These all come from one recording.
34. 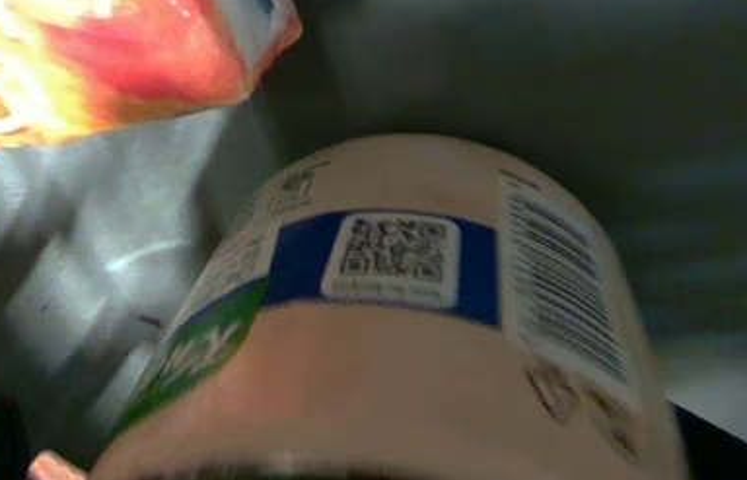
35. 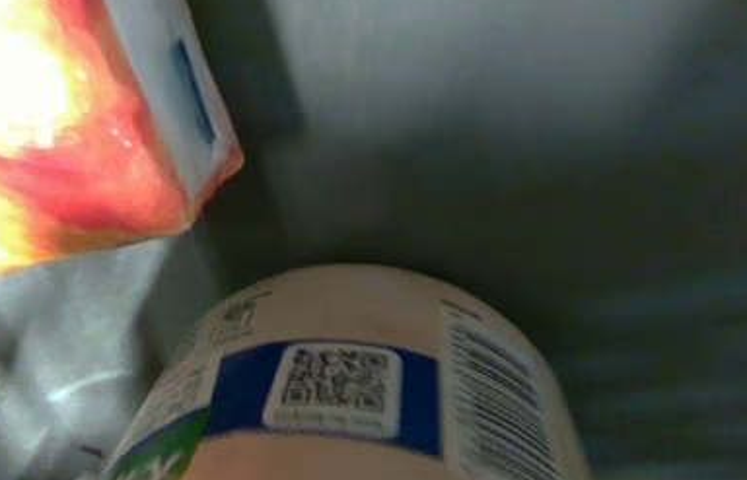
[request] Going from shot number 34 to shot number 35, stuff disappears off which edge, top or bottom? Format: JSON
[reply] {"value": "bottom"}
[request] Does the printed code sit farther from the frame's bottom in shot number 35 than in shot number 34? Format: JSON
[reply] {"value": "no"}
